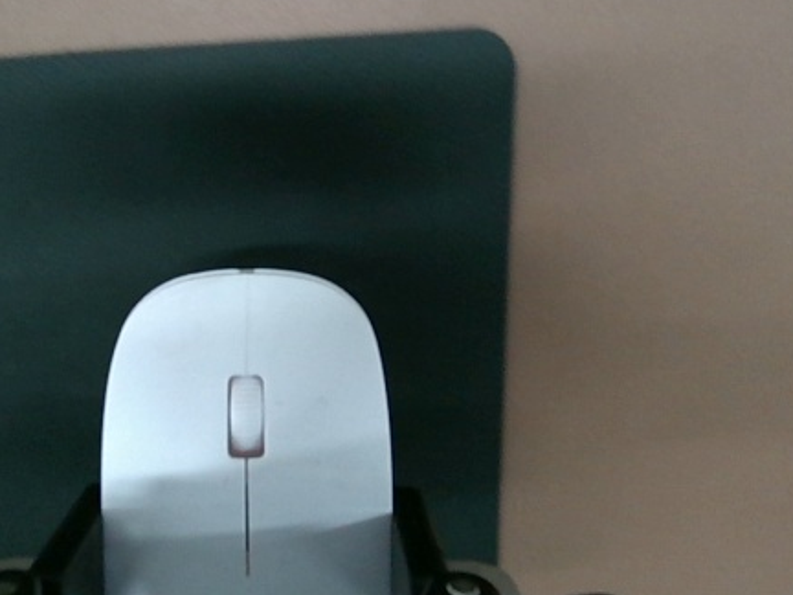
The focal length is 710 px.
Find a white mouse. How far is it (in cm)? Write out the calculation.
Location: (246, 447)
Opposite edges: (101, 477), (391, 477)
Size in the image = 391 − 101 = 290 px
Real size ≈ 5.7 cm
Distance = focal length × real size ÷ size in the image = 710 × 5.7 ÷ 290 = 14.0 cm
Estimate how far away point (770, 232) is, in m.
0.19
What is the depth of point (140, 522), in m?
0.14
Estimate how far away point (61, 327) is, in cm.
19.5
